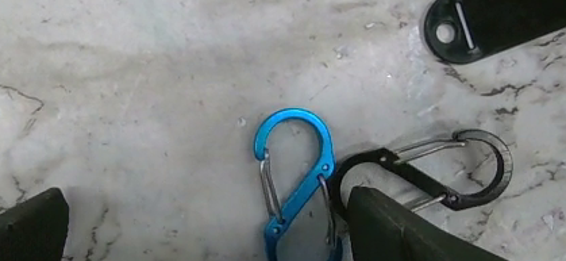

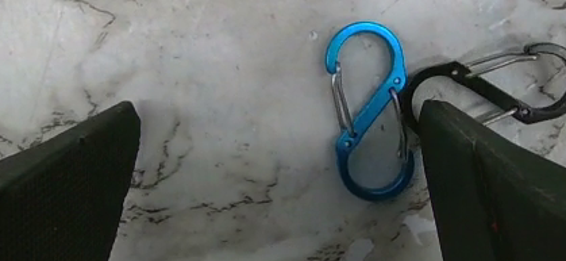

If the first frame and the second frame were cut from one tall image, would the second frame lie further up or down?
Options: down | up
down
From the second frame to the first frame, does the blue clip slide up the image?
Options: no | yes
no
